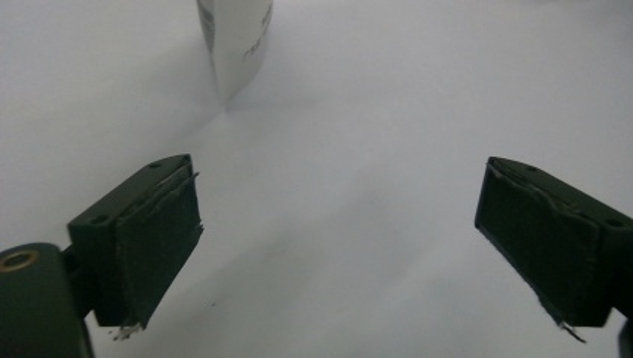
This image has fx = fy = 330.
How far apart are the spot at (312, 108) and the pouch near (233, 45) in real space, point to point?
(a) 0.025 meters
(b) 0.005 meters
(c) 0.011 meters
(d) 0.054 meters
(d)
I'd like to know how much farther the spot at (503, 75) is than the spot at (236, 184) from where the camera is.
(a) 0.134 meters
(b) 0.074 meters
(b)
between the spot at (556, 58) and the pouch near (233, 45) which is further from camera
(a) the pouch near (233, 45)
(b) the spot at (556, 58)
(b)
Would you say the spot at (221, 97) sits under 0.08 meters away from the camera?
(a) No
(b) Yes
(a)
